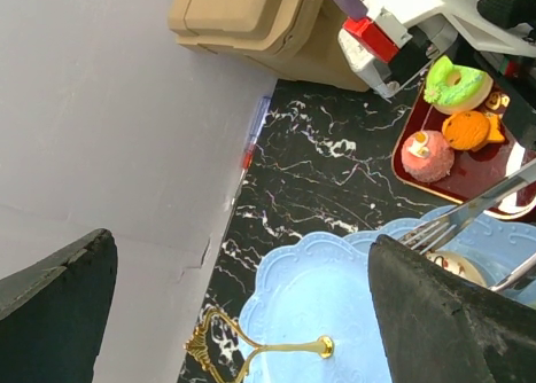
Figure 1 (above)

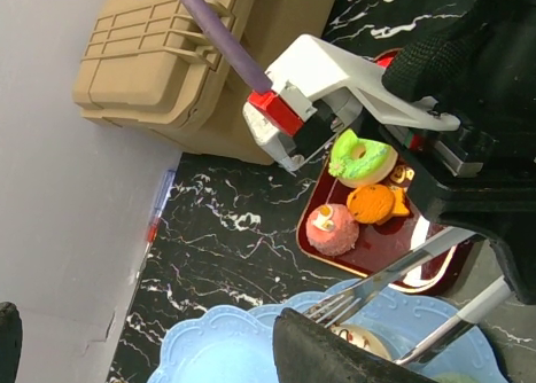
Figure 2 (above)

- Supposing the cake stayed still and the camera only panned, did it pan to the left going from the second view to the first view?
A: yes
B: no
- A: yes
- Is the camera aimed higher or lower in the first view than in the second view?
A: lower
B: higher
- A: lower
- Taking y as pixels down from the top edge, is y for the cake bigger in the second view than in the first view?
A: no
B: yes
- B: yes
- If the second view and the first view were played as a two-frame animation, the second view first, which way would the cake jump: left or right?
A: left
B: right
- B: right
